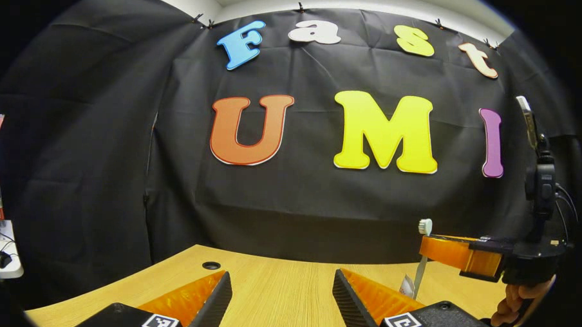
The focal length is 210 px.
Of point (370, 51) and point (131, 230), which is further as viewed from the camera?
point (370, 51)

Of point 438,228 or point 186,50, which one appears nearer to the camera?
point 438,228

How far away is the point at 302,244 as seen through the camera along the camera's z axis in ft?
1.847

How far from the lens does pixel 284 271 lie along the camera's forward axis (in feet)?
1.488

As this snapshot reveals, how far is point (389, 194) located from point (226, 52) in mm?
891

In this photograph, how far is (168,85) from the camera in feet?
2.136

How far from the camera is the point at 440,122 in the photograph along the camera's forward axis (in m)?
0.587

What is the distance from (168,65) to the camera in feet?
2.112

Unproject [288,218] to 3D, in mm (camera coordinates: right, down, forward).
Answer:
(-8, 183, 586)

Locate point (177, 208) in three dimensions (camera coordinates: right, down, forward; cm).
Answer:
(-39.5, 16.7, 62.1)

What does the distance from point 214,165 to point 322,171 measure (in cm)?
34.9

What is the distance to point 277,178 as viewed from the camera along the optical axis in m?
0.619

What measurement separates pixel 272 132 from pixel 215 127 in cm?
20.1

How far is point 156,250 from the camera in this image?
1.870ft

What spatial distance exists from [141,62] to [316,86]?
2.148 ft

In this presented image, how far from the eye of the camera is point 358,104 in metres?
0.627

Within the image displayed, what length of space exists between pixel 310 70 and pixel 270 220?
1.986 ft

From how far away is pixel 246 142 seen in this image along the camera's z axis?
65.6 centimetres

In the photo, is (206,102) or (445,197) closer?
(445,197)

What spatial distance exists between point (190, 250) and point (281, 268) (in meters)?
0.292

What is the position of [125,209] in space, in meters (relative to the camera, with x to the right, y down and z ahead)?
(-0.533, 0.146, 0.491)
